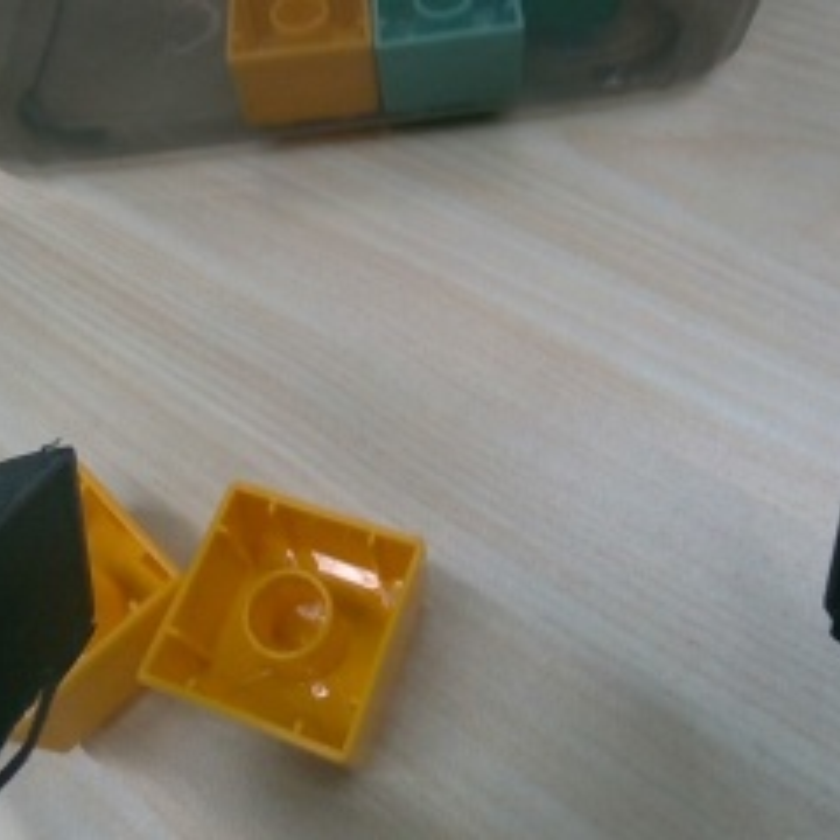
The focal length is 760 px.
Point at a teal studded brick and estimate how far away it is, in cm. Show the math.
Position in the image: (446, 40)
Endpoints: (379, 57), (519, 57)
Span in the image = 519 - 379 = 140 px
Actual span ≈ 3.1 cm
Distance from the camera = focal length × actual span / span in the image = 760 × 3.1 / 140 = 16.8 cm
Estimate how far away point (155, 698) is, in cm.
12.5
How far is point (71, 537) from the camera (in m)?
0.081
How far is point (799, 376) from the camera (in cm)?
14.4
